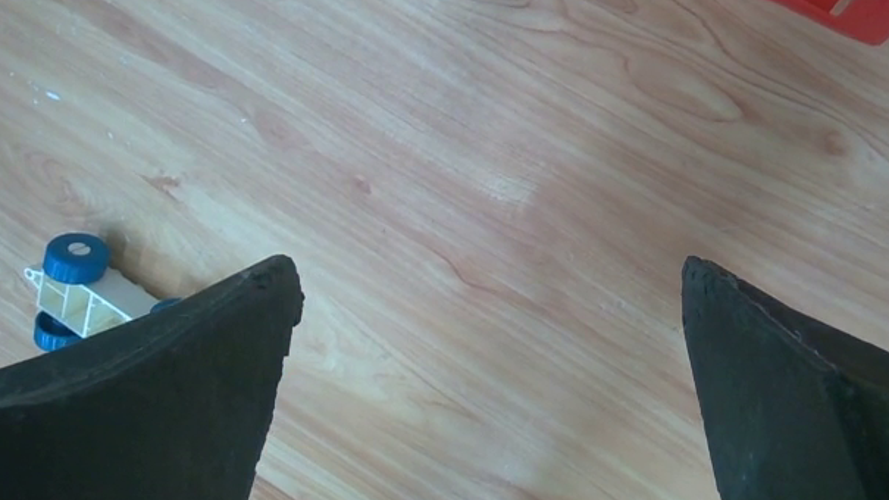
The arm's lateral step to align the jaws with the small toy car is 203 millimetres left.
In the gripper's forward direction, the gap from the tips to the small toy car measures 80 millimetres.
